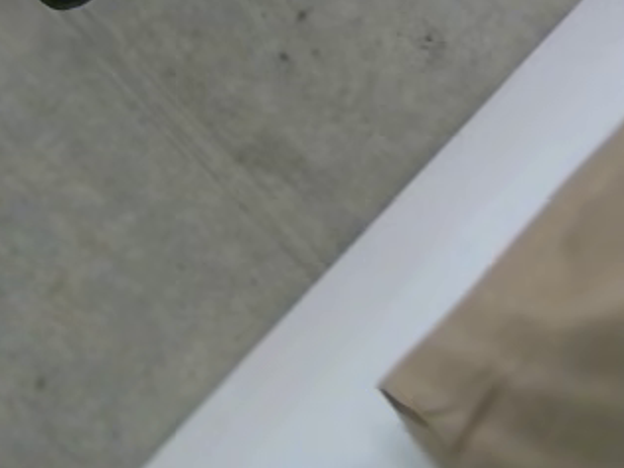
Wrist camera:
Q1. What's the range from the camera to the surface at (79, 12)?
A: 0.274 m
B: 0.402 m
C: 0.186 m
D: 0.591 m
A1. D

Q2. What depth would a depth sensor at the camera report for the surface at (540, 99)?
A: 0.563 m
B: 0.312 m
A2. A

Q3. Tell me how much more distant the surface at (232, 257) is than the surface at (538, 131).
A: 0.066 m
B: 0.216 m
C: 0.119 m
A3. C

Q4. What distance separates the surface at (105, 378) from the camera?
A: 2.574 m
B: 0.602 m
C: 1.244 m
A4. B

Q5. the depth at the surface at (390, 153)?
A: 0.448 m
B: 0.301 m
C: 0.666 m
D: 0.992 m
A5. C

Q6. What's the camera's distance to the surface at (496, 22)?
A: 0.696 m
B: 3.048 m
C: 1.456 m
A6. A

